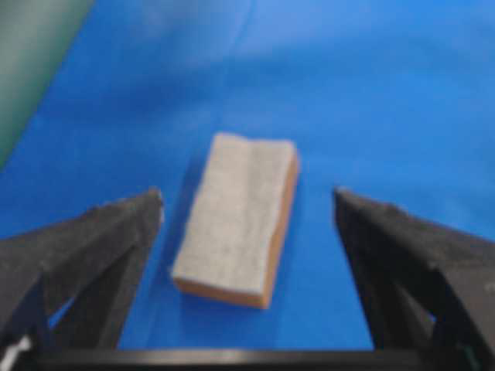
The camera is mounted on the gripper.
**Question:** How much is the width of the sponge?
(A) 0.06 m (B) 0.03 m (C) 0.12 m
**Answer:** A

**Question:** What's the end-to-end length of the sponge?
(A) 0.10 m (B) 0.16 m
**Answer:** A

**Question:** How far is the sponge from where the picture was taken?
(A) 1.30 m (B) 0.47 m (C) 0.78 m (D) 0.28 m
**Answer:** D

